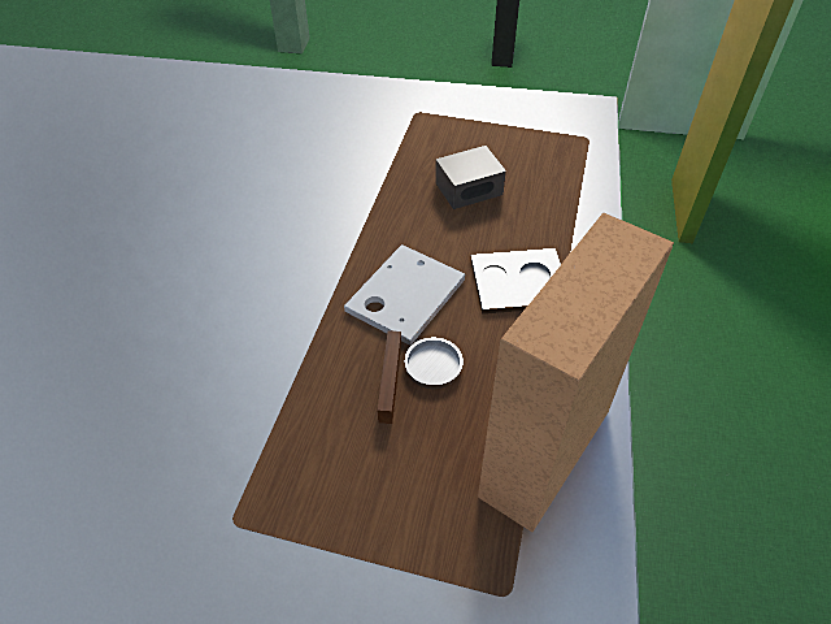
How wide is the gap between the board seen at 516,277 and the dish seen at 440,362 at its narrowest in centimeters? around 6 cm
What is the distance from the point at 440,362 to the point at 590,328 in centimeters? around 29 cm
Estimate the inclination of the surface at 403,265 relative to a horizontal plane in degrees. around 0°
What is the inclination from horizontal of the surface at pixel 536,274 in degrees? around 1°
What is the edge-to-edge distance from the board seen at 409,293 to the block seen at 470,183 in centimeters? around 10 cm
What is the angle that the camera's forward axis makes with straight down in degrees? around 40°
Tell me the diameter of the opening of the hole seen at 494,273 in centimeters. around 3 cm
